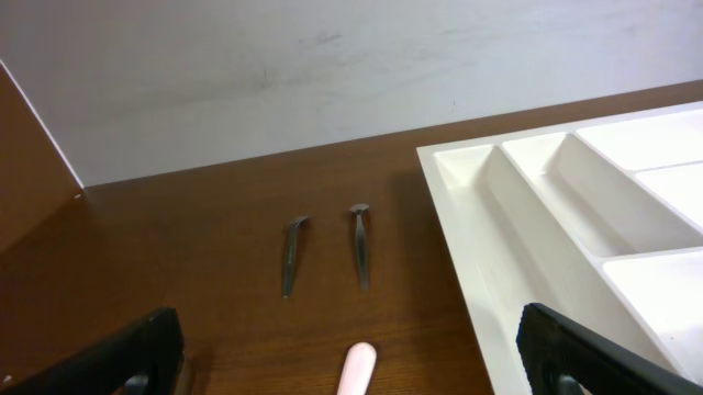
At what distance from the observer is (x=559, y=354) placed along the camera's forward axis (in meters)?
0.078

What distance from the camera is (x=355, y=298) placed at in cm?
31.8

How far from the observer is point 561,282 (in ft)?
0.904

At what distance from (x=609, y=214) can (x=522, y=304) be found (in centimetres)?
14.1

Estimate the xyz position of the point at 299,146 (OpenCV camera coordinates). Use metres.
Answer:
(-0.094, -0.091, 0.627)

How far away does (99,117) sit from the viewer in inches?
23.63

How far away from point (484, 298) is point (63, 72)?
2.292 feet

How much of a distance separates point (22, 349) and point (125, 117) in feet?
1.282

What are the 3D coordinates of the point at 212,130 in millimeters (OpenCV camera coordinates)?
(-241, -118, 610)

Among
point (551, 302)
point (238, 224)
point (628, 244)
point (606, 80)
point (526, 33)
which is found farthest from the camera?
point (606, 80)

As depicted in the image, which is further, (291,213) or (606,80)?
(606,80)

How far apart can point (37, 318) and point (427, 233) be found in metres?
0.421

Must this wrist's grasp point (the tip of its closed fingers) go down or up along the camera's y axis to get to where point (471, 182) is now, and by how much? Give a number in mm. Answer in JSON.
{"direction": "up", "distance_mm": 53}

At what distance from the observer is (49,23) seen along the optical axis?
1.747 ft

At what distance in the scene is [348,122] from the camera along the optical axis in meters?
0.605

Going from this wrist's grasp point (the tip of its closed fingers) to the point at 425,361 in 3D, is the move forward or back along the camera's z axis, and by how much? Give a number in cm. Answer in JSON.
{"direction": "forward", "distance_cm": 16.1}

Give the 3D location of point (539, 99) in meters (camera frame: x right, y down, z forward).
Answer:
(0.308, -0.164, 0.585)

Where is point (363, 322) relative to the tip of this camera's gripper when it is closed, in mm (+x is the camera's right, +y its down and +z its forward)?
(9, 69, 199)

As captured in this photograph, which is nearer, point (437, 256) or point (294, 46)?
point (437, 256)

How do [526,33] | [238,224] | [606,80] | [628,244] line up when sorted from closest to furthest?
1. [628,244]
2. [238,224]
3. [526,33]
4. [606,80]

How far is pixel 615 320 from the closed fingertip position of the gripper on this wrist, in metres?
0.203

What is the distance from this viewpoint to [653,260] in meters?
0.237

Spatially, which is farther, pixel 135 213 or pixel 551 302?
pixel 135 213

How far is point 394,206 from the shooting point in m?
0.425

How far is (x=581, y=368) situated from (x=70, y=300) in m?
0.486

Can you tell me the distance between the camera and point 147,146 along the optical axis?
0.625 meters

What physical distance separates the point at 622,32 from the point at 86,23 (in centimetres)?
80.8
